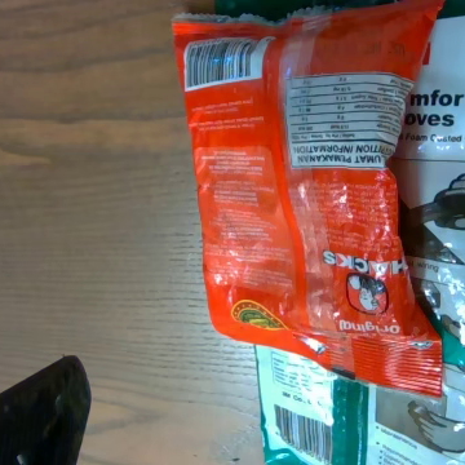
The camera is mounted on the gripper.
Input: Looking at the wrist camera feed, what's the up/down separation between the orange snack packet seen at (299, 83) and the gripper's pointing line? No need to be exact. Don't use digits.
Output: Two inches up.
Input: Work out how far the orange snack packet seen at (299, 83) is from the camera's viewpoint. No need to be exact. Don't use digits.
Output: Six inches.
